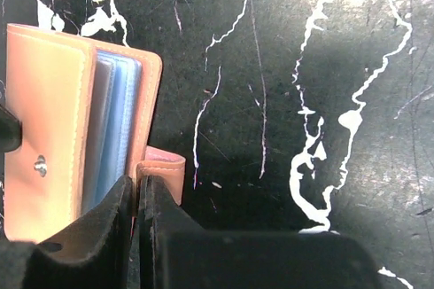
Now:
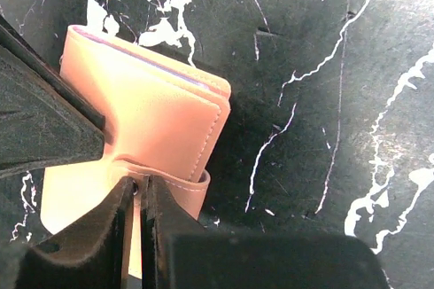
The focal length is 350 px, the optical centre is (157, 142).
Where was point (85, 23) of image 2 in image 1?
[37, 25]
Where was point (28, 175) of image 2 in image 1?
[0, 182]
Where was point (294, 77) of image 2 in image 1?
[214, 40]
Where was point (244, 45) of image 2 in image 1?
[167, 19]
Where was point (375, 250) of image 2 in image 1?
[325, 211]
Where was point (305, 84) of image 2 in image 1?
[225, 45]
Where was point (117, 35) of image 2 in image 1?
[63, 30]
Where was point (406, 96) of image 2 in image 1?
[316, 39]
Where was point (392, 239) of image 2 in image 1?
[339, 195]
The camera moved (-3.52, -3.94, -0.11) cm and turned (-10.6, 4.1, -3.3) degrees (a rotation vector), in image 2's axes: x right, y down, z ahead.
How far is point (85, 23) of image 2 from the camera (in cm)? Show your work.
Match in image 1: (37, 25)
Lens distortion: small
With the camera's turn undone = (37, 25) rotated by (10.6, -4.1, 3.3) degrees = (6, -66)
Disparity in y = -66 - 23 = -89 px
Pixels from centre = -66 - 142 = -208 px
Depth = (focal length × move down - pixels from centre × move ahead) / disparity = (350 × (-3.94) - (-208) × (-0.11)) / (-89) = (-1379 - 22.88) / (-89) = -1401.88 / (-89) = 15.8 cm
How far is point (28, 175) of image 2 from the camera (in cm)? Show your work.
Match in image 1: (0, 182)
Lens distortion: small
With the camera's turn undone = (0, 182) rotated by (10.6, -4.1, 3.3) degrees = (-31, 107)
Disparity in y = 107 - 175 = -68 px
Pixels from centre = 107 - 142 = -35 px
Depth = (focal length × move down - pixels from centre × move ahead) / disparity = (350 × (-3.94) - (-35) × (-0.11)) / (-68) = (-1379 - 3.85) / (-68) = -1382.85 / (-68) = 20.3 cm
